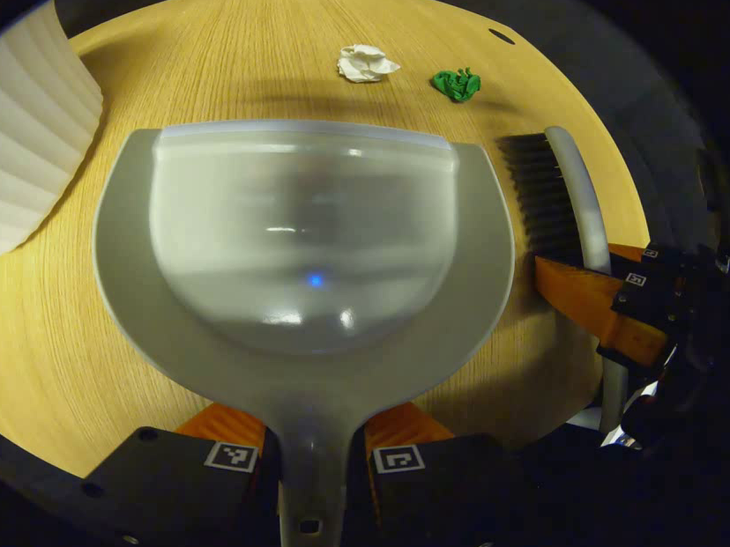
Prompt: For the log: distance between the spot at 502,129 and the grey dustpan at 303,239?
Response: 27.1 cm

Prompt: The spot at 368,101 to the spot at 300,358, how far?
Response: 22.7 cm

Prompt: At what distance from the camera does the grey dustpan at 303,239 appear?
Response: 14.8 cm

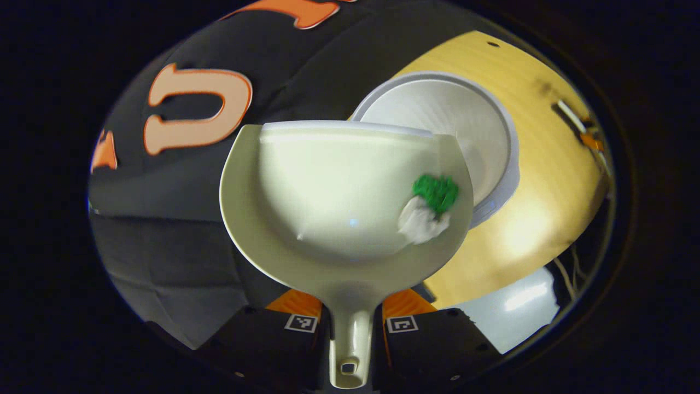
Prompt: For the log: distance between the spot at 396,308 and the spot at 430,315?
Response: 2.2 cm

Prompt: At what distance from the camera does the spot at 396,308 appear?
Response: 7.8 cm

